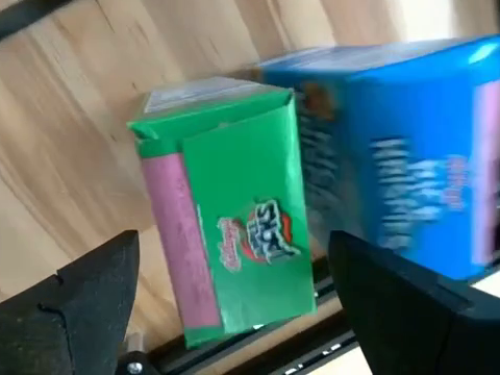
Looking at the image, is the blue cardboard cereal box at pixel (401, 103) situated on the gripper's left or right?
right
